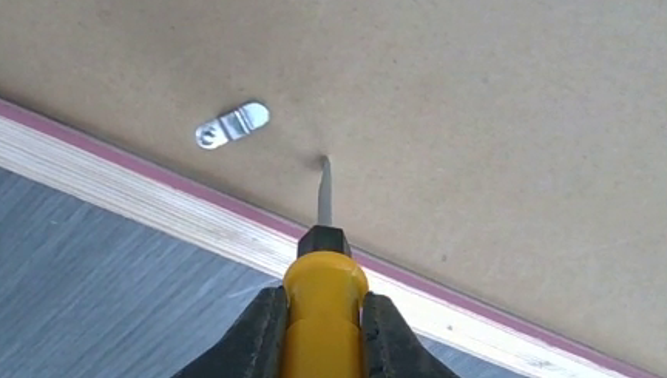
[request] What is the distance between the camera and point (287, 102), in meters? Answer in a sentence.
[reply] It's roughly 0.203 m from the lens.
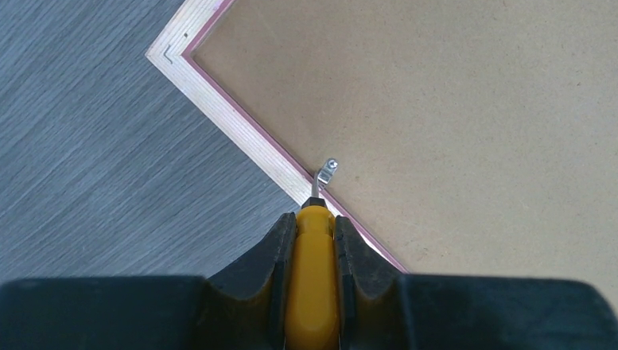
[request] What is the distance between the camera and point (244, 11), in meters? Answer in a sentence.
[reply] It's roughly 0.191 m from the lens.
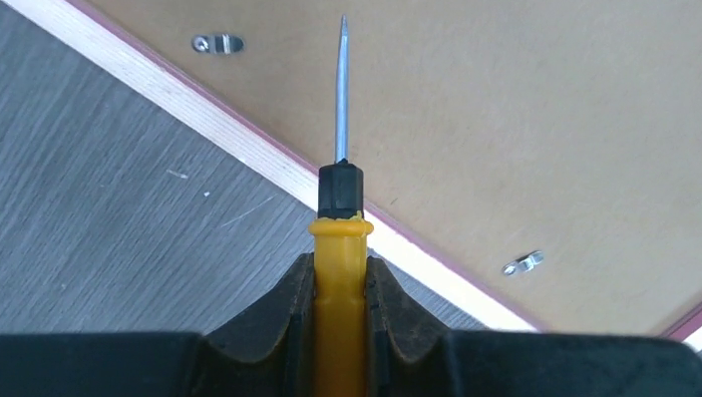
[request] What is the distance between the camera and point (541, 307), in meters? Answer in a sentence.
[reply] It's roughly 0.261 m from the lens.
